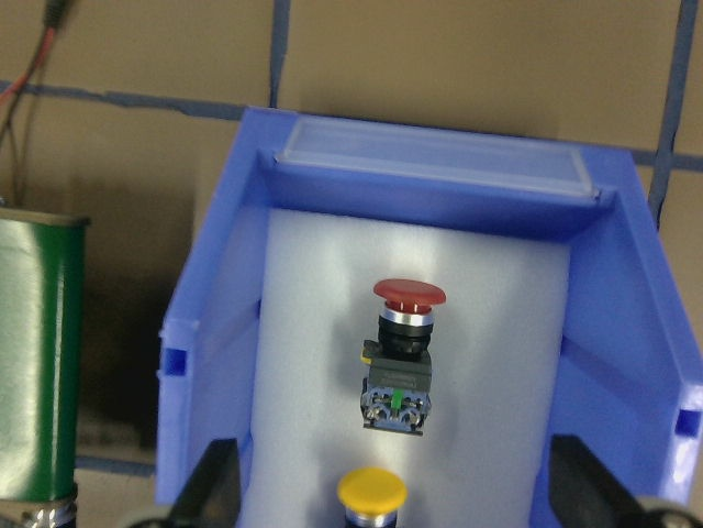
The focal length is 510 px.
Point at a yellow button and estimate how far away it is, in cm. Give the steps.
Pixel: (371, 492)
Edges: (337, 491), (406, 491)
Apparent size = 406 - 337 = 69 px
True size ~ 3.8 cm
Depth = focal length * true size / apparent size = 510 * 3.8 / 69 = 28.1 cm
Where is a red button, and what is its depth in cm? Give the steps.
Pixel: (406, 296)
Edges: (375, 293), (445, 299)
Apparent size = sqrt((445 - 375)**2 + (299 - 293)**2) = 70 px
True size ~ 3.7 cm
Depth = focal length * true size / apparent size = 510 * 3.7 / 70 = 27.0 cm
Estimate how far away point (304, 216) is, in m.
0.29
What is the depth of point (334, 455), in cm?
30.4
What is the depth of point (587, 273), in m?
0.27
